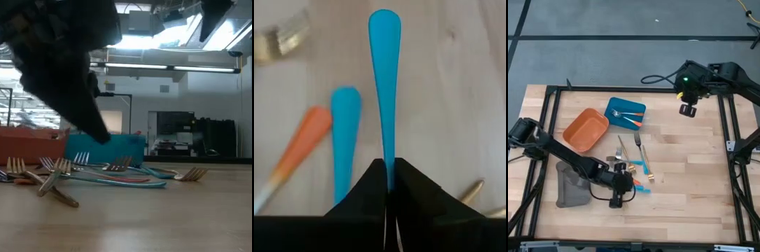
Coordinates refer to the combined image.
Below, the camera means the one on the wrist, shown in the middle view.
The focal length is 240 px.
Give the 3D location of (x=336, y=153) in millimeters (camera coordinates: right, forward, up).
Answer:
(-26, 142, -17)

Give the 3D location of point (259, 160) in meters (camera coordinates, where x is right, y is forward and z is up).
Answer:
(-0.071, 0.134, -0.020)

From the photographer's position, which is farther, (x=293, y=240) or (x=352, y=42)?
(x=352, y=42)

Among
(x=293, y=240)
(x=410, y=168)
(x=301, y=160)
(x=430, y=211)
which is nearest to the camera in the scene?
(x=293, y=240)

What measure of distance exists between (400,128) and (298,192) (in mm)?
74

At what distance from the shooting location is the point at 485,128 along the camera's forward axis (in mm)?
166

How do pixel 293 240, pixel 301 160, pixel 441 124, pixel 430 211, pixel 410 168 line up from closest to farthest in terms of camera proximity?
pixel 293 240, pixel 430 211, pixel 410 168, pixel 301 160, pixel 441 124

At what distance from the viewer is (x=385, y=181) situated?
0.082 metres

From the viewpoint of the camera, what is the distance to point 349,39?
0.557ft

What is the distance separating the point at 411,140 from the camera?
0.154m

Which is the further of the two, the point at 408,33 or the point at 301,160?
the point at 408,33

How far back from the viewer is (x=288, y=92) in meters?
0.150

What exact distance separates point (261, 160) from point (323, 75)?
0.066m

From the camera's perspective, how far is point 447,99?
6.61 inches

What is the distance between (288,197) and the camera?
0.131 metres

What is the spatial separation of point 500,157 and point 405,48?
100mm

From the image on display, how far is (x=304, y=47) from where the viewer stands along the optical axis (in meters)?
0.161

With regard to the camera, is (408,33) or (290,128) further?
(408,33)

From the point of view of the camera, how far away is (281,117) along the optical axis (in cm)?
14.4

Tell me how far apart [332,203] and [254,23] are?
0.442 feet

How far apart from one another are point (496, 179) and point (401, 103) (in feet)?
0.256

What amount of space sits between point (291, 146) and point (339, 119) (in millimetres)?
33

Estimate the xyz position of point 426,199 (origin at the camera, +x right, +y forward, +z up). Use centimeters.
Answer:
(1.3, 6.8, -2.1)
